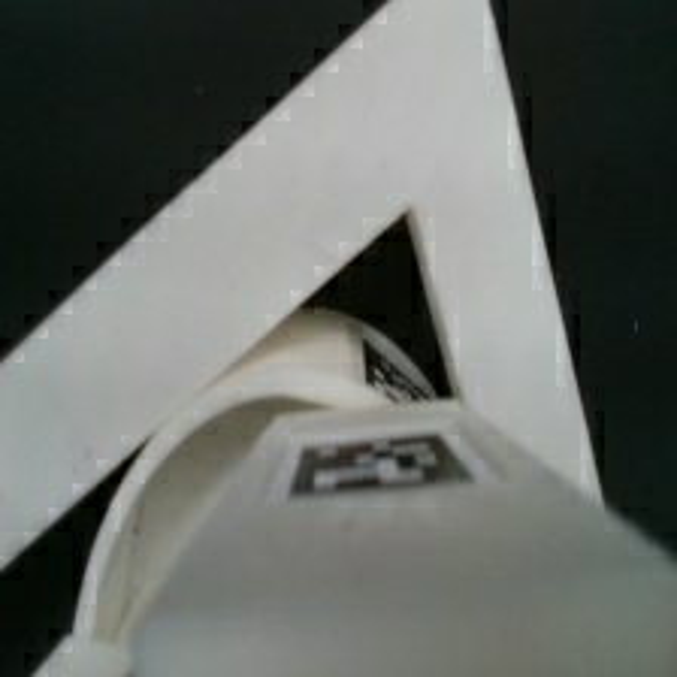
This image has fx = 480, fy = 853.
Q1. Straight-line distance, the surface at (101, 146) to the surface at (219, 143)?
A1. It's about 2.9 cm.

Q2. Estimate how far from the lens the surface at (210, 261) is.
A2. Roughly 9.1 cm.

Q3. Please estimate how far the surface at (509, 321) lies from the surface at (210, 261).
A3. ~5.8 cm

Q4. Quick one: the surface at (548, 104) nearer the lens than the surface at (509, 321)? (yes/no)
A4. No.

